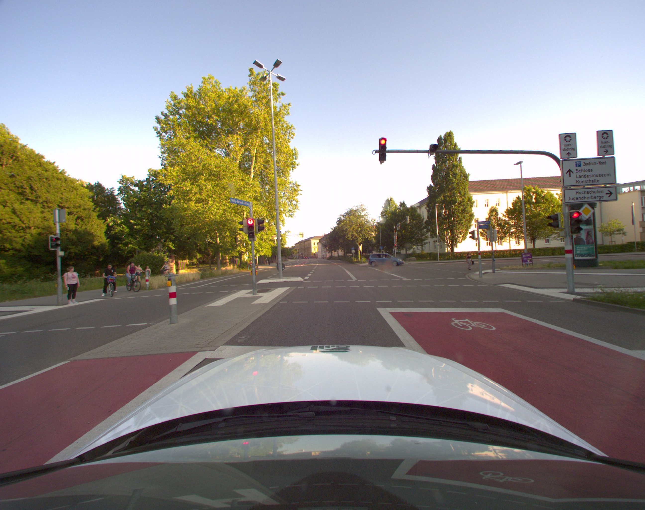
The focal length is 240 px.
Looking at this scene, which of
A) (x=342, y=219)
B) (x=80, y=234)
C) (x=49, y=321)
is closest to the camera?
(x=49, y=321)

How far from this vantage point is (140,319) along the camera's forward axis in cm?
704

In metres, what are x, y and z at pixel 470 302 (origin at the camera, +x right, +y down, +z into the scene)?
(4.56, 1.52, 7.68)

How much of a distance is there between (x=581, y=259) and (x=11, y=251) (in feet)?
170

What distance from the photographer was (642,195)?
45.4 meters

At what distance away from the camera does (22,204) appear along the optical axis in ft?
86.2

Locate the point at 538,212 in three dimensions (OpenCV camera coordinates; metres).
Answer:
(33.54, -6.44, 38.20)

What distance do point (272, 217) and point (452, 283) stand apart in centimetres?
3677

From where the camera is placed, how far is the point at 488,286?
11246 mm

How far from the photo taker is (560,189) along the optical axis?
8908 mm

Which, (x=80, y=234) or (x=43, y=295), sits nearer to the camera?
(x=43, y=295)

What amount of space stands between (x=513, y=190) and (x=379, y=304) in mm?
59665

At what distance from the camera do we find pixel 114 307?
9415 mm

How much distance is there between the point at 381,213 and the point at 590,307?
5058cm

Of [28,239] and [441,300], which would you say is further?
[28,239]

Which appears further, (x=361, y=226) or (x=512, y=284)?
(x=361, y=226)

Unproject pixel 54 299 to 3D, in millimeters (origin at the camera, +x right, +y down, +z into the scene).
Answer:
(-14732, 2433, 13040)

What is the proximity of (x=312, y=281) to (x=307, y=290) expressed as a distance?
3744 mm

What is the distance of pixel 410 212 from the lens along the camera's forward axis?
45.4 meters

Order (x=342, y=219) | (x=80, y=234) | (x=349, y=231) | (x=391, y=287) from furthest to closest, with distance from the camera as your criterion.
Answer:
(x=342, y=219) → (x=349, y=231) → (x=80, y=234) → (x=391, y=287)

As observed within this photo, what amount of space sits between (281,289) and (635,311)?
11408 millimetres

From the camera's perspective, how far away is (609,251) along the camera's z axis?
34751mm

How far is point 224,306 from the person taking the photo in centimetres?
792
